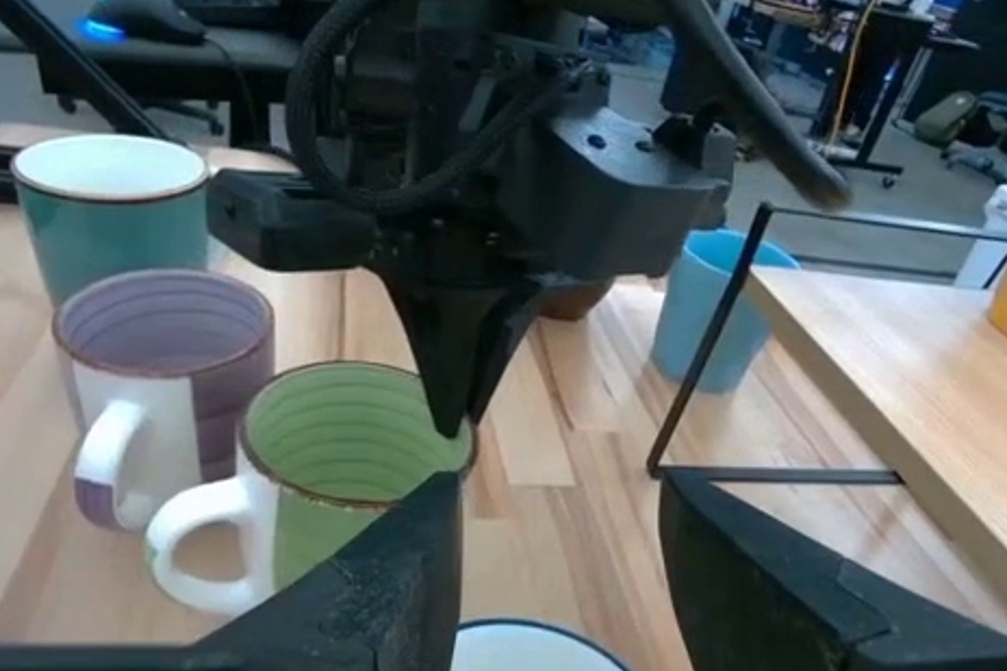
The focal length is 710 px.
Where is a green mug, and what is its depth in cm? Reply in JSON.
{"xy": [341, 444], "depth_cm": 28.4}
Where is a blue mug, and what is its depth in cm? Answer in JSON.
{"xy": [708, 276], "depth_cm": 47.8}
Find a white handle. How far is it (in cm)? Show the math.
Location: (120, 509)
Edge pixels: (105, 408), (119, 526)
Size in pixels = sqrt((119 - 105)^2 + (526 - 408)^2) = 119 px
Physical size ≈ 4.8 cm
Depth = focal length * physical size / size in pixels = 710 * 4.8 / 119 = 28.6 cm
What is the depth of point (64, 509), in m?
0.332
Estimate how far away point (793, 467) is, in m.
0.470
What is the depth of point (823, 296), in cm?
34.5
